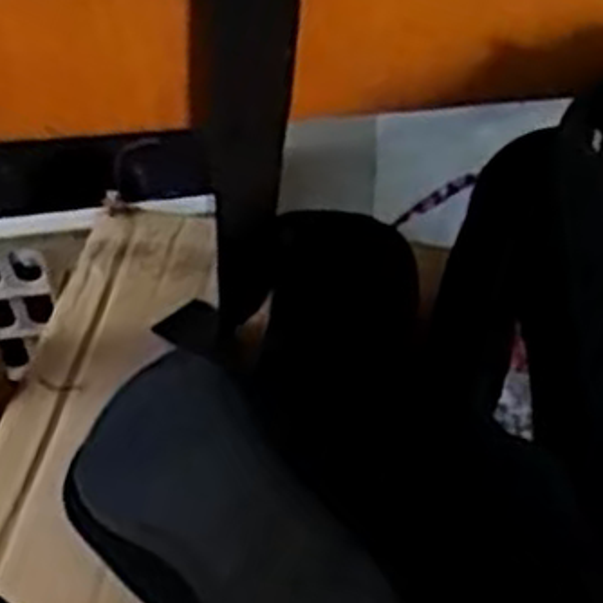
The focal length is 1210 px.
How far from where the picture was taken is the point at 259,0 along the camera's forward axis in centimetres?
44.8

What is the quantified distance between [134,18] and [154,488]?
0.637 ft

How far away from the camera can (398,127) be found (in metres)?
1.125

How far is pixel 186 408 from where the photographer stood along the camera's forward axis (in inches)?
21.51

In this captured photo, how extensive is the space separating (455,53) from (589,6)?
5.9 centimetres

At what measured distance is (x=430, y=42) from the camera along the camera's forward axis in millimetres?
492

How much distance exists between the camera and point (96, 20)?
466 mm

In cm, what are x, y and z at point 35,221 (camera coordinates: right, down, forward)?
(-15.8, -4.9, 74.7)

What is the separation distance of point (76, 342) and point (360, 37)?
26.5 cm

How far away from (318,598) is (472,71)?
0.227 m

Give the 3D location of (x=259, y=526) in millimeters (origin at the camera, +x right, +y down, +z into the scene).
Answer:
(-16, 86, 474)

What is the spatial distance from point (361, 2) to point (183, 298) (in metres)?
0.261

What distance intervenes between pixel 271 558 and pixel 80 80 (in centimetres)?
20.3

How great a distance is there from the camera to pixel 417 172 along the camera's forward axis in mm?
1141

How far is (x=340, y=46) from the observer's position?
19.00 inches

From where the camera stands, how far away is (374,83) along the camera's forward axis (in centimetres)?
51.1

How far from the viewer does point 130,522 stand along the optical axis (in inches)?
20.55

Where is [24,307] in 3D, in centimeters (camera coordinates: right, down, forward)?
(-17.9, 0.4, 81.8)
